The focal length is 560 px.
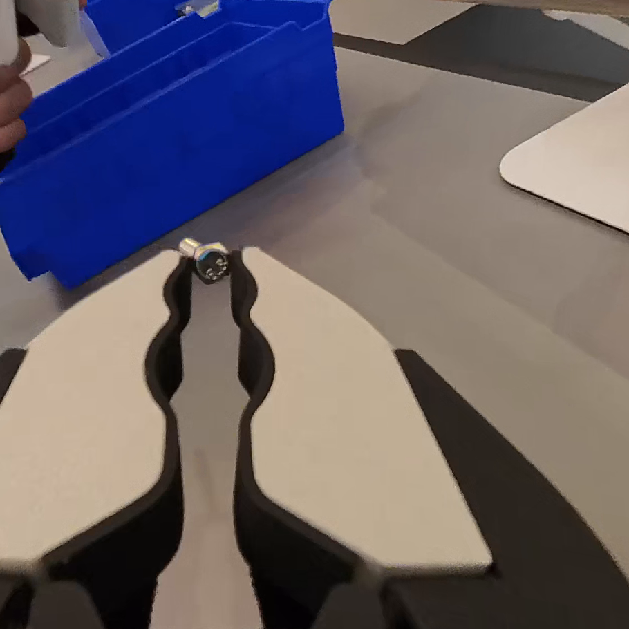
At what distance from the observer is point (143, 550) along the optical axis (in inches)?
2.72

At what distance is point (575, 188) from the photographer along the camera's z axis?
330 mm

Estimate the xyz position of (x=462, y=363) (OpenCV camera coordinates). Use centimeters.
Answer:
(6.2, 2.1, 26.6)

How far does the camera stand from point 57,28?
29.5cm

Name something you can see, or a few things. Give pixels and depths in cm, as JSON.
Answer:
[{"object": "silver bolt", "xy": [209, 262], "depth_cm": 13.6}]

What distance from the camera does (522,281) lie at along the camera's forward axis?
0.295 meters

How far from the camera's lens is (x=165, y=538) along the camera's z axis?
0.073 m

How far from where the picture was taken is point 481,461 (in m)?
0.081

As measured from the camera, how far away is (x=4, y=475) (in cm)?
6.7

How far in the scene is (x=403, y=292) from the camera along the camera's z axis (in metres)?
0.312

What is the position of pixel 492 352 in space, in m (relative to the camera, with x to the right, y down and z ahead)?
(0.075, 0.016, 0.268)
